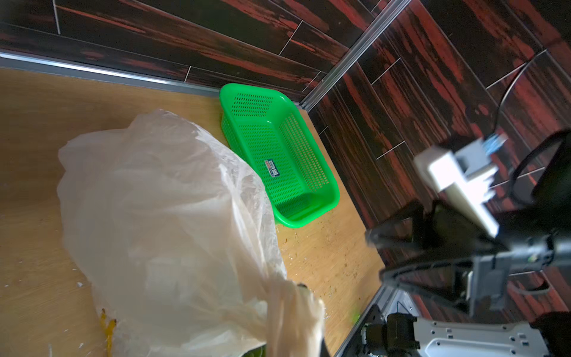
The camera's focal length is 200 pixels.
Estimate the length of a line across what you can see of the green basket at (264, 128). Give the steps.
Actual size ≈ 37.0 cm
Edges: (238, 84), (316, 218)
Apparent size = √((316 - 238)² + (218 - 84)²) = 155 px
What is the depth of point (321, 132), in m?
0.882
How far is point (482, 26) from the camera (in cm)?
51.5
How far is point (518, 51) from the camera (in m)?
0.483
